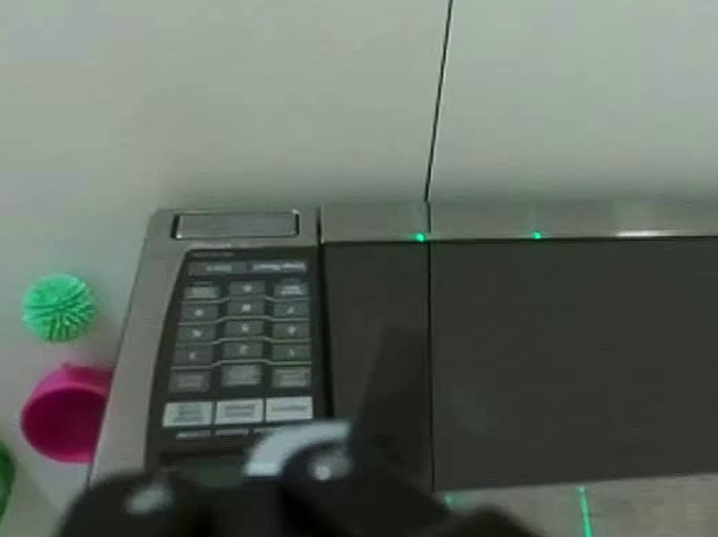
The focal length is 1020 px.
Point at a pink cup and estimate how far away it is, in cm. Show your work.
Location: (68, 399)
Endpoints: (52, 458), (73, 366)
Size in pixels = √((73 - 52)² + (458 - 366)²) = 94 px
Real size ≈ 5.8 cm
Depth = focal length · real size / size in pixels = 1020 · 5.8 / 94 = 62.9 cm
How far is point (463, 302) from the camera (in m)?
0.496
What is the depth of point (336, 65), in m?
0.558
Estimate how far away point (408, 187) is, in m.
0.605
